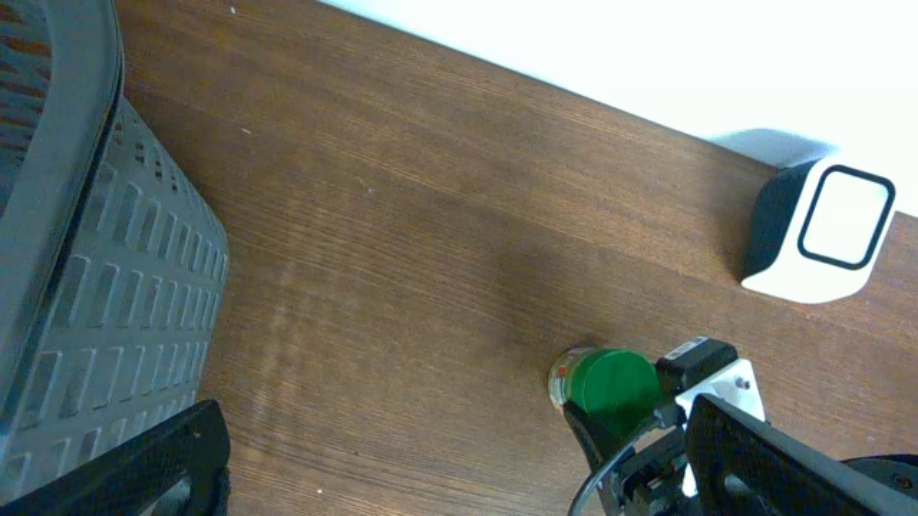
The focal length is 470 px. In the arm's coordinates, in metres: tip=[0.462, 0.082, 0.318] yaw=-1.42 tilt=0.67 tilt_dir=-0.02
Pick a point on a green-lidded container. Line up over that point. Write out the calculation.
Green-lidded container: pixel (604, 379)
Where the gripper would land: (408, 370)
Gap right in the image ≈ 0.142 m
Gap up in the image ≈ -0.002 m
Image right, in the arm's axes = (cos(yaw), sin(yaw)) = (cos(-1.42), sin(-1.42)) = (0.150, -0.989)
Image up, in the arm's axes = (-sin(yaw), cos(yaw)) = (0.989, 0.150)
Move = gap right × image right + gap up × image up = 0.142 × (0.150, -0.989) + (-0.002) × (0.989, 0.150) = (0.019, -0.141) m
New position = tip + move = (0.462, 0.082) + (0.019, -0.141) = (0.481, -0.059) m
Length of the move = √(0.019² + (-0.141)²) = 0.142 m
Lined up before the move (within 0.02 m)? 0.142 ≥ 0.02, so no
